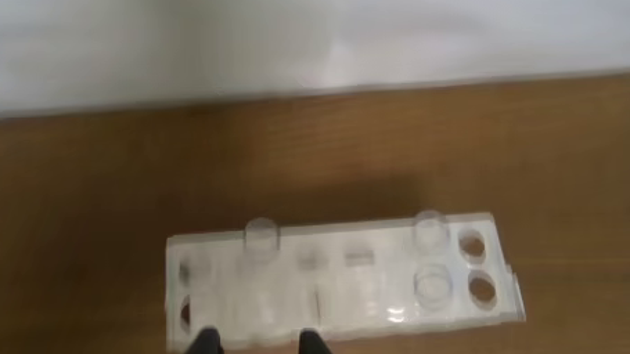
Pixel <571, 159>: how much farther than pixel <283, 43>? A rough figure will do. Just about 0.06 m.
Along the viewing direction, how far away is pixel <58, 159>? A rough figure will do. 0.33 m from the camera.
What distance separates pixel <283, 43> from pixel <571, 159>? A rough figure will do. 0.25 m or so.
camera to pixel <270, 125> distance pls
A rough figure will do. About 0.36 m.
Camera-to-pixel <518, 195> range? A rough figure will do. Roughly 0.37 m.
